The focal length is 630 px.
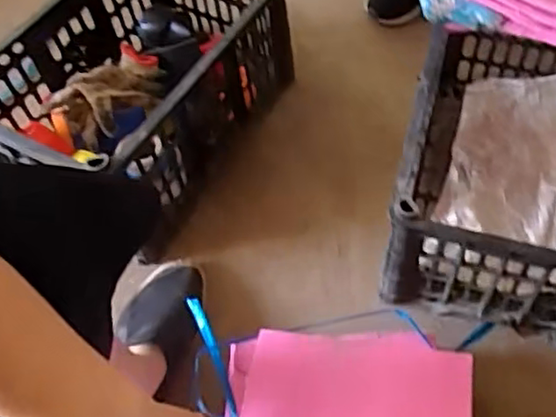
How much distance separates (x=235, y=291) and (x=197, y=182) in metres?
0.172

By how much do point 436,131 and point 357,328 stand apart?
352 mm

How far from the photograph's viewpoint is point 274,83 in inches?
39.87

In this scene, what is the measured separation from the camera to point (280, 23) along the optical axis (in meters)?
0.912

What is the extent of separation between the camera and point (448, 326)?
80.1 centimetres

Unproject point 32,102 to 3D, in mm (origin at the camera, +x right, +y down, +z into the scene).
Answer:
(-341, -153, 911)

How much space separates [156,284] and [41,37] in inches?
14.84

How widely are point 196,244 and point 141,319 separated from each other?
144mm

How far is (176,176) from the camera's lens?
867 mm

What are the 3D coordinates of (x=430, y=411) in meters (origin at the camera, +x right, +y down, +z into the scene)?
(0.161, 0.208, 0.670)

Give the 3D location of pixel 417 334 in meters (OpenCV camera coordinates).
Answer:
(0.161, 0.140, 0.724)

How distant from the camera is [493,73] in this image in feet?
3.041

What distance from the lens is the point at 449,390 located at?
67.1cm

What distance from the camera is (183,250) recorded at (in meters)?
0.896

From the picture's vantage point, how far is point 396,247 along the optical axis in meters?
0.691

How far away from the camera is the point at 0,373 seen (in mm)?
353

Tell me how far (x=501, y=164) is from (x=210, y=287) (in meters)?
0.446

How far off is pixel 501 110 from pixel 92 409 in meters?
0.762
